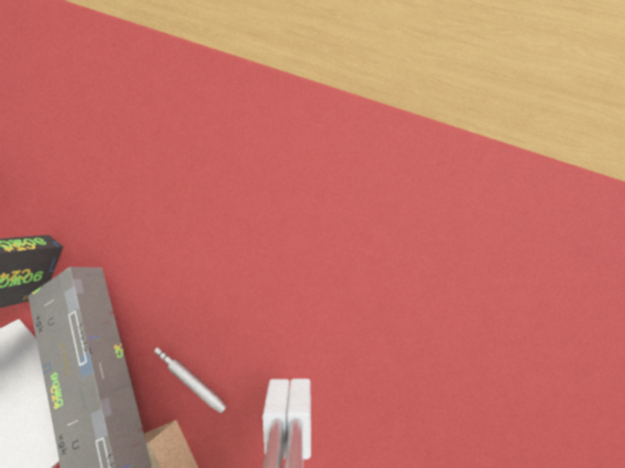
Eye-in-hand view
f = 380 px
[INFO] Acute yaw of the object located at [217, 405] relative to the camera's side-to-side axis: 33 deg
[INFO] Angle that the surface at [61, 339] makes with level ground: 12 deg
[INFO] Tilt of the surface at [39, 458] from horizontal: 64 deg
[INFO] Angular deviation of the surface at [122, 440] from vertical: 0 deg
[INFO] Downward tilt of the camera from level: 71 deg
